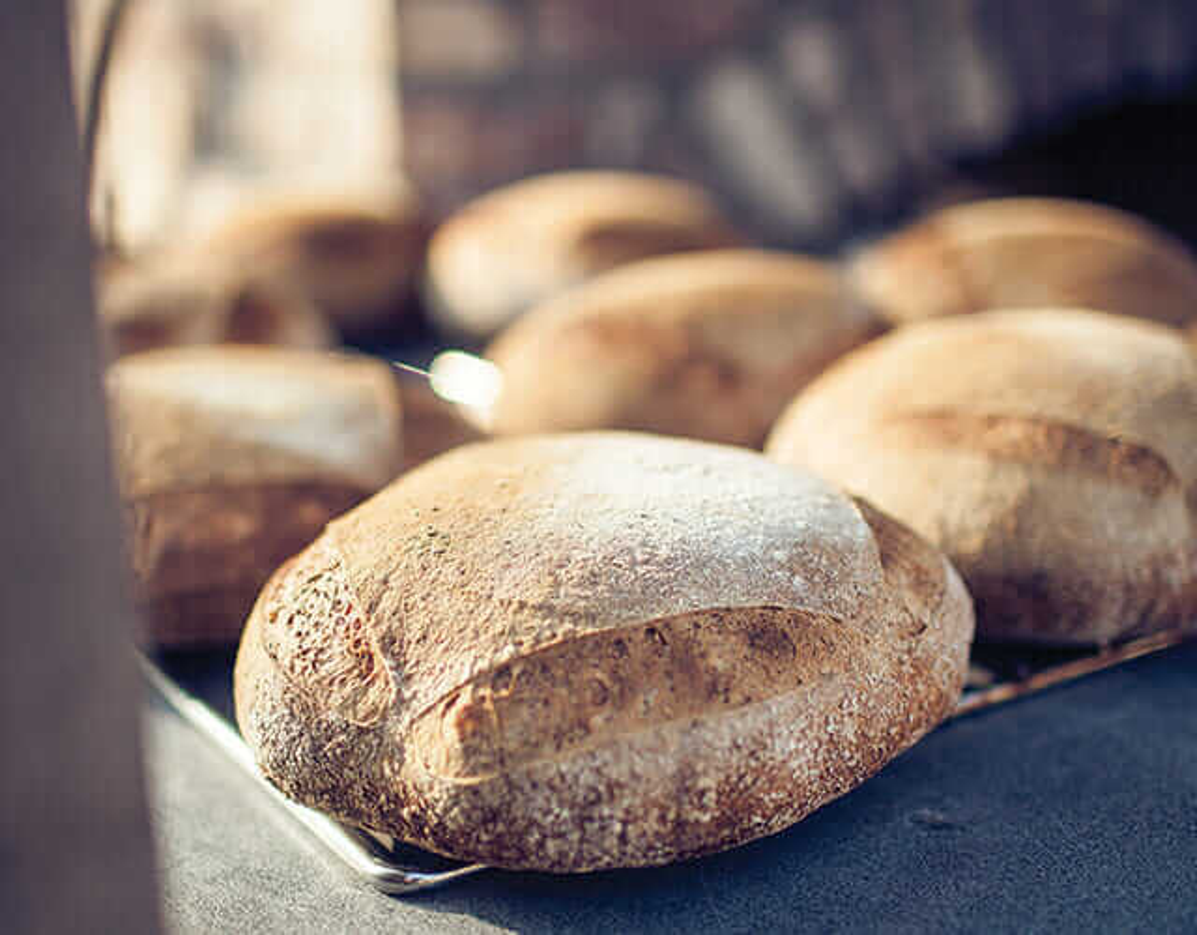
<question>Which is closer: pixel (932,391), the crack in bread crust located at (625,687)?</question>
<answer>the crack in bread crust located at (625,687)</answer>
<question>How far off is the crusty bread loaf located at (599,653) from whoever took this picture?</question>
<answer>60.5 centimetres</answer>
<question>If I'm looking through this camera, how far away is pixel (921,483)?</question>
<answer>77.8 centimetres</answer>
<question>Which of pixel (692,634) and pixel (58,661) is at the front, depth-wise?</question>
<answer>pixel (58,661)</answer>
